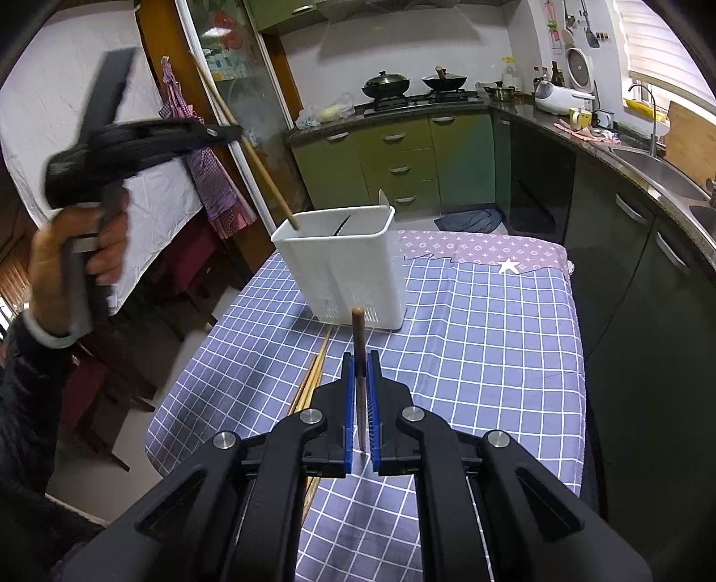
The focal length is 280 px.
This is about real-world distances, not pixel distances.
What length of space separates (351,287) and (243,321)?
0.819 feet

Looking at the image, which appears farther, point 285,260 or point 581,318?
point 581,318

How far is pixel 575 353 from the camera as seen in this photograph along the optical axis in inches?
10.37

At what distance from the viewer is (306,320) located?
434 mm

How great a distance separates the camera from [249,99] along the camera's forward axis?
3.752 ft

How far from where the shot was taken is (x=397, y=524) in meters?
0.199

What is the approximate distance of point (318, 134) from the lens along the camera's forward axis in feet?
4.912

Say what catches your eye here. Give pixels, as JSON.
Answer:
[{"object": "chopstick", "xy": [251, 148]}]

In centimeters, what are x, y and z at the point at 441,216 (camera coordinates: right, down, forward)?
(61.0, -56.6, 184.9)

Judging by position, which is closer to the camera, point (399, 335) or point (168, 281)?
point (399, 335)

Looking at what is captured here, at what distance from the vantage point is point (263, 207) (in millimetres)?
1265

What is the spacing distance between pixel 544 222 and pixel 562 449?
1145mm

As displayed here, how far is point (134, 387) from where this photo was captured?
4.074 feet

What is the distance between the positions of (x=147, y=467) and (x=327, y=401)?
1.735 meters

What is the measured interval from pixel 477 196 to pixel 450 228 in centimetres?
31.5

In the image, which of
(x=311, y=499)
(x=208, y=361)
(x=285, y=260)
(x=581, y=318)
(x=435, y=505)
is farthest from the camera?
(x=581, y=318)

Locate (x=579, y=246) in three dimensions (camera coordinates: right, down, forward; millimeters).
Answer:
(805, -179, 737)

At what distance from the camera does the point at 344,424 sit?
0.081 m
